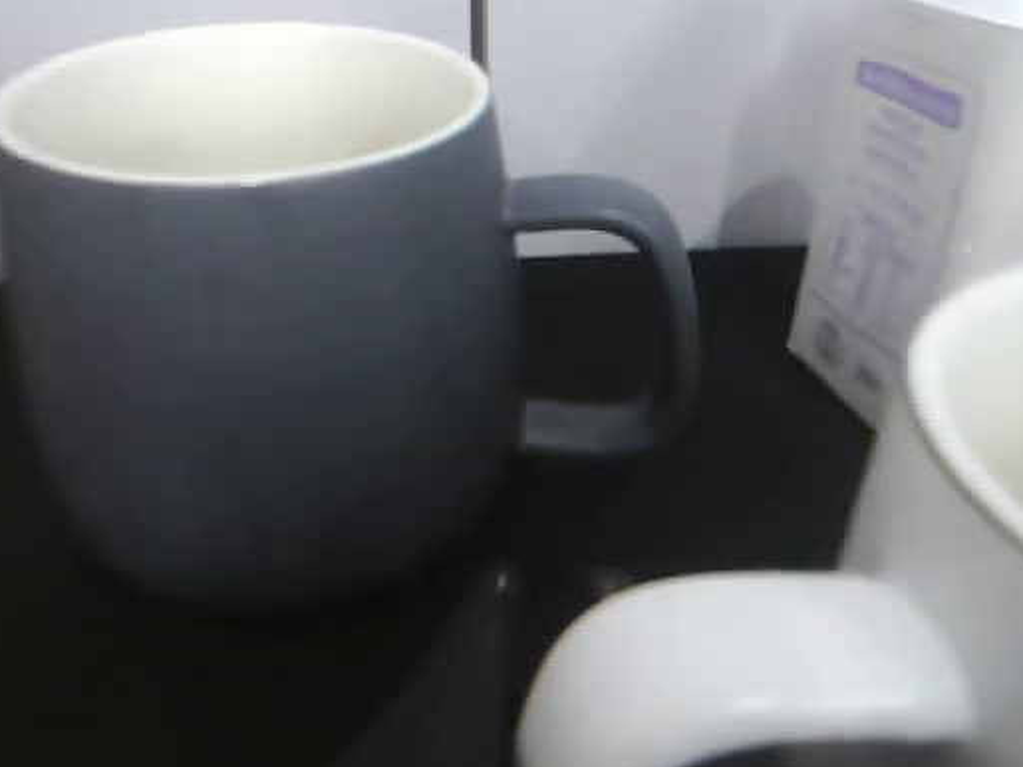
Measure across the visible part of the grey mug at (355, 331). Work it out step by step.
Real size ~ 10.9 cm
Edges: (314, 24), (388, 577)
Size in pixels = sqrt((388 - 314)**2 + (577 - 24)**2) = 558 px
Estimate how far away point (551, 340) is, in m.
0.255
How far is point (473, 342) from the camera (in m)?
0.164
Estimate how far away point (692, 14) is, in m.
0.264
